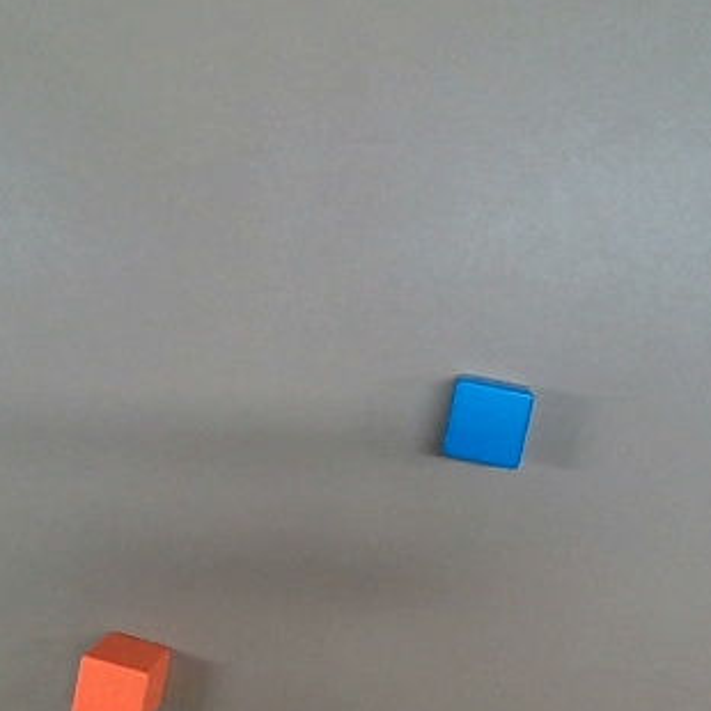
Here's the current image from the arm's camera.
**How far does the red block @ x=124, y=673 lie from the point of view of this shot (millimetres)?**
615 millimetres

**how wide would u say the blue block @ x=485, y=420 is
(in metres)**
0.047 metres

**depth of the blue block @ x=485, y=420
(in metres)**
0.558 metres

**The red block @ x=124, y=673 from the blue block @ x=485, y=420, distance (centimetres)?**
30.4 centimetres

